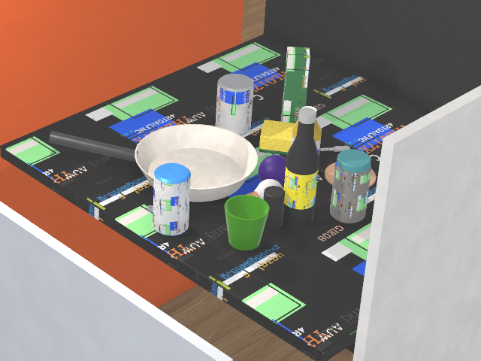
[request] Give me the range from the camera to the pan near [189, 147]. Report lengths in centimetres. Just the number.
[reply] 266
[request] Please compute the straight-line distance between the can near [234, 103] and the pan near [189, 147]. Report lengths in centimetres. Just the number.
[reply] 13
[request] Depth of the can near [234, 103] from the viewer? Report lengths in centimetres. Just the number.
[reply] 267
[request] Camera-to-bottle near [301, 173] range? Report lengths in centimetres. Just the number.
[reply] 239
